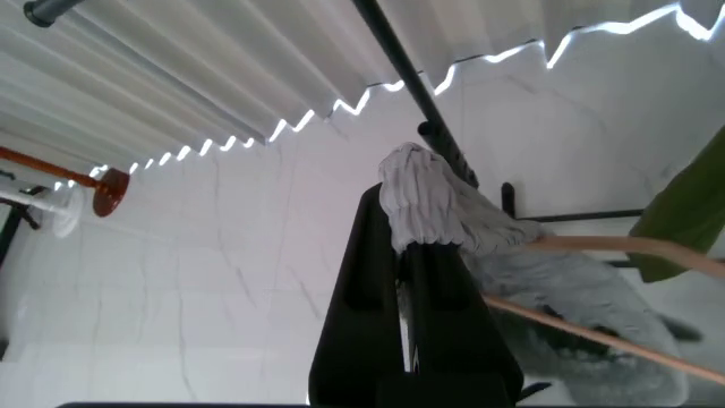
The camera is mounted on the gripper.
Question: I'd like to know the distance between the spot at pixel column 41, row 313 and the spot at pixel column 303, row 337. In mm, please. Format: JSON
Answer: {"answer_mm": 2089}

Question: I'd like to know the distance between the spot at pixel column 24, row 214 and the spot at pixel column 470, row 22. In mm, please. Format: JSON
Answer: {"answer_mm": 3674}

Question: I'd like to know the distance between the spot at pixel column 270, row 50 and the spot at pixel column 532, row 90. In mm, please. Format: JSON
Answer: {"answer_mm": 979}

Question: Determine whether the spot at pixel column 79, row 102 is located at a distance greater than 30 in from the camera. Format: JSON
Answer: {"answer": true}

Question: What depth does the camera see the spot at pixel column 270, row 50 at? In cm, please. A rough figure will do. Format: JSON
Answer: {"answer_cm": 139}

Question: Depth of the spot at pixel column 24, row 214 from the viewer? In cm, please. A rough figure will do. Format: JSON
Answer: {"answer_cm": 301}

